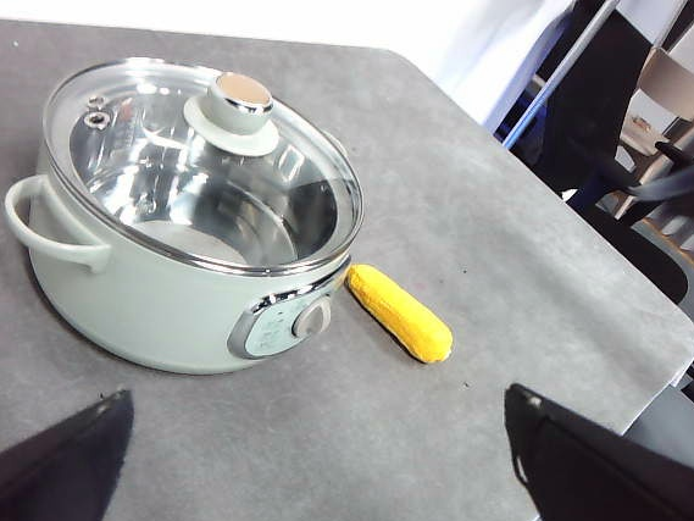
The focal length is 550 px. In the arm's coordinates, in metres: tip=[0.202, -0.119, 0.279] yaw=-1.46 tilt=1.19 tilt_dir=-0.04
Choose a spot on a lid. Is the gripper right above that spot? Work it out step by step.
Lid: at (146, 170)
Spot straight below the gripper: below the picture
Gap right in the picture ≈ -0.087 m
Gap up in the picture ≈ 0.346 m
Picture right, in the arm's axes = (cos(yaw), sin(yaw)) = (cos(-1.46), sin(-1.46)) = (0.111, -0.994)
Picture up, in the arm's axes = (-sin(yaw), cos(yaw)) = (0.994, 0.111)
Move = gap right × picture right + gap up × picture up = -0.087 × (0.111, -0.994) + 0.346 × (0.994, 0.111) = (0.334, 0.125) m
Goal = tip + move = (0.202, -0.119) + (0.334, 0.125) = (0.536, 0.006) m
Length of the move = √(0.334² + 0.125²) = 0.357 m
Lined up (within 0.02 m)? 0.357 ≥ 0.02, so no
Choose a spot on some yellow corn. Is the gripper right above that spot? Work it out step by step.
Yellow corn: at (426, 336)
Spot straight below the gripper: below the picture
Gap right in the picture ≈ 0.204 m
Gap up in the picture ≈ 0.286 m
Picture right, in the arm's axes = (cos(yaw), sin(yaw)) = (cos(-1.46), sin(-1.46)) = (0.111, -0.994)
Picture up, in the arm's axes = (-sin(yaw), cos(yaw)) = (0.994, 0.111)
Move = gap right × picture right + gap up × picture up = 0.204 × (0.111, -0.994) + 0.286 × (0.994, 0.111) = (0.307, -0.171) m
Goal = tip + move = (0.202, -0.119) + (0.307, -0.171) = (0.509, -0.290) m
Length of the move = √(0.307² + (-0.171)²) = 0.351 m
Lined up (within 0.02 m)? 0.351 ≥ 0.02, so no
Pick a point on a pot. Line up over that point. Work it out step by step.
Pot: at (187, 234)
Spot straight below the gripper: below the picture
Gap right in the picture ≈ -0.040 m
Gap up in the picture ≈ 0.344 m
Picture right, in the arm's axes = (cos(yaw), sin(yaw)) = (cos(-1.46), sin(-1.46)) = (0.111, -0.994)
Picture up, in the arm's axes = (-sin(yaw), cos(yaw)) = (0.994, 0.111)
Move = gap right × picture right + gap up × picture up = -0.040 × (0.111, -0.994) + 0.344 × (0.994, 0.111) = (0.337, 0.078) m
Goal = tip + move = (0.202, -0.119) + (0.337, 0.078) = (0.539, -0.041) m
Length of the move = √(0.337² + 0.078²) = 0.346 m
Lined up already (within 0.02 m)? 0.346 ≥ 0.02, so no
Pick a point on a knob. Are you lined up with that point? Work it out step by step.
Knob: at (312, 322)
Spot straight below the gripper: below the picture
Gap right in the picture ≈ 0.064 m
Gap up in the picture ≈ 0.206 m
Picture right, in the arm's axes = (cos(yaw), sin(yaw)) = (cos(-1.46), sin(-1.46)) = (0.111, -0.994)
Picture up, in the arm's axes = (-sin(yaw), cos(yaw)) = (0.994, 0.111)
Move = gap right × picture right + gap up × picture up = 0.064 × (0.111, -0.994) + 0.206 × (0.994, 0.111) = (0.212, -0.041) m
Goal = tip + move = (0.202, -0.119) + (0.212, -0.041) = (0.414, -0.160) m
Length of the move = √(0.212² + (-0.041)²) = 0.216 m
Lined up (within 0.02 m)? 0.216 ≥ 0.02, so no
